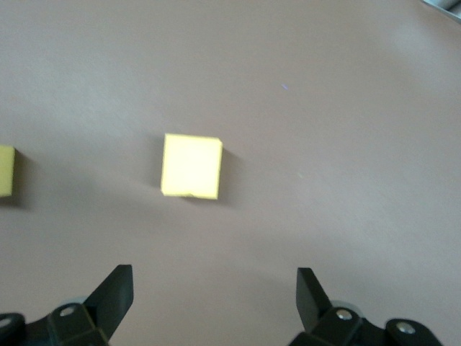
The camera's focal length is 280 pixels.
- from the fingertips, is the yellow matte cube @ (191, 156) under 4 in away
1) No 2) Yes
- 1
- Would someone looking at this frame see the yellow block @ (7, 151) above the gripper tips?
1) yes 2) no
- 1
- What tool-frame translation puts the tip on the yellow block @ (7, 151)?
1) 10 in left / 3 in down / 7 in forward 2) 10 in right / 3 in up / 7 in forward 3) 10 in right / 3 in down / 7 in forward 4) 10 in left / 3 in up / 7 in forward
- 4
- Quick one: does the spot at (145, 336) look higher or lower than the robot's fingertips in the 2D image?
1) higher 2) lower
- 2
